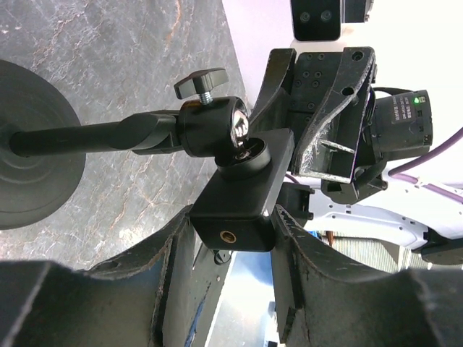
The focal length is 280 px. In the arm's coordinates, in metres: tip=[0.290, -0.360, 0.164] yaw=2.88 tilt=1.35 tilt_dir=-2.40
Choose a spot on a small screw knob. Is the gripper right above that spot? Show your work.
Small screw knob: at (201, 81)
Going straight down, the gripper lands at: (50, 208)
Error right in the picture ~ -0.041 m (measured parallel to the ground, though from here the point appears right of the landing spot)
Error up in the picture ~ 0.053 m
Picture right, in the arm's axes = (cos(yaw), sin(yaw)) = (cos(2.88), sin(2.88)) = (-0.966, 0.259)
Picture up, in the arm's axes = (-sin(yaw), cos(yaw)) = (-0.259, -0.966)
Move = error right * picture right + error up * picture up = -0.041 * (-0.966, 0.259) + 0.053 * (-0.259, -0.966) = (0.026, -0.062) m
Goal = tip + move = (0.290, -0.360) + (0.026, -0.062) = (0.316, -0.422) m
Length of the move = sqrt(0.026**2 + (-0.062)**2) = 0.067 m
Lined up (within 0.02 m)? 0.067 >= 0.02, so no
